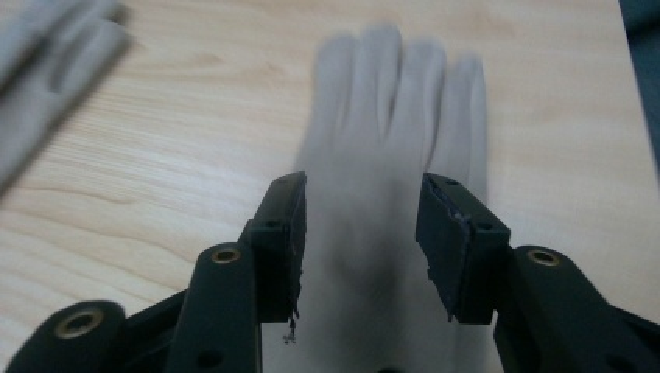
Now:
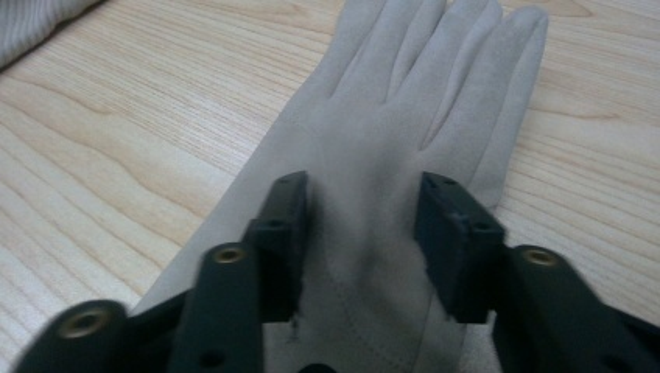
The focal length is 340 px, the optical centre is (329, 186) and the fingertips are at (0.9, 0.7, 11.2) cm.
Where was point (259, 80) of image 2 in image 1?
[261, 143]
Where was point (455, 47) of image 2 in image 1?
[420, 89]
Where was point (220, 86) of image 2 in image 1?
[228, 155]
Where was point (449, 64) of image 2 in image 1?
[421, 104]
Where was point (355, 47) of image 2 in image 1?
[338, 99]
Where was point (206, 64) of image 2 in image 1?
[208, 137]
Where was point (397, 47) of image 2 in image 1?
[373, 93]
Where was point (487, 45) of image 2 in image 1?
[447, 88]
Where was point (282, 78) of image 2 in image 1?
[281, 138]
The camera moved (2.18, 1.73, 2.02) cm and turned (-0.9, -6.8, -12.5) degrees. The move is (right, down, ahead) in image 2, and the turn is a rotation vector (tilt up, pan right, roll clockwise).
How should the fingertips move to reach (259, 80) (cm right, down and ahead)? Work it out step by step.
Same point in image 1: (261, 143)
Lens distortion: small
Corrected for the turn = (261, 143) rotated by (0.9, 6.8, 12.5) degrees = (313, 129)
Shift in x = 313 - 259 = 54 px
Pixels from centre = 313 - 329 = -16 px
Depth = (focal length × move right - pixels from centre × move ahead) / shift = (340 × 2.18 - (-16) × 2.02) / 54 = (741.2 - (-32.32)) / 54 = 773.52 / 54 = 14.3 cm
Right of the camera = (x - centre x) × depth / focal length = (259 - 329) × 14.3 / 340 = -2.9 cm
Down from the camera = (y - centre y) × depth / focal length = (80 - 186) × 14.3 / 340 = -4.5 cm
From the fingertips = (right, down, depth) - fingertips = (-2.9, -4.5, 14.3) - (0.9, 0.7, 11.2) = (-3.8, -5.2, 3.1) cm
Between the fingers? no
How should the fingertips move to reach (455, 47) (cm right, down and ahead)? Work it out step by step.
Same point in image 1: (420, 89)
Lens distortion: small
Corrected for the turn = (420, 89) rotated by (0.9, 6.8, 12.5) degrees = (486, 106)
Shift in y = 106 - 47 = 59 px
Pixels from centre = 106 - 186 = -80 px
Depth = (focal length × move down - pixels from centre × move ahead) / shift = (340 × 1.73 - (-80) × 2.02) / 59 = (588.2 - (-161.6)) / 59 = 749.8 / 59 = 12.7 cm
Right of the camera = (x - centre x) × depth / focal length = (455 - 329) × 12.7 / 340 = 4.7 cm
Down from the camera = (y - centre y) × depth / focal length = (47 - 186) × 12.7 / 340 = -5.2 cm
From the fingertips = (right, down, depth) - fingertips = (4.7, -5.2, 12.7) - (0.9, 0.7, 11.2) = (3.8, -5.9, 1.5) cm
Between the fingers? no
